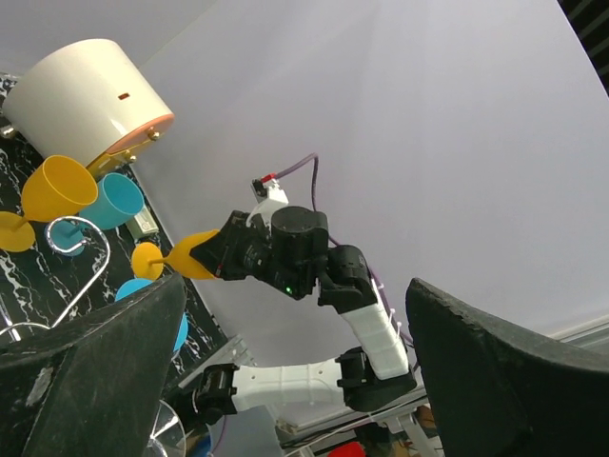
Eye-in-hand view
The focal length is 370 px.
Hey, how wide's the white cylinder seen at (83,105)? 8.9 inches wide.
Find the depth of the white cylinder seen at (83,105). It's roughly 23.8 inches from the lens.
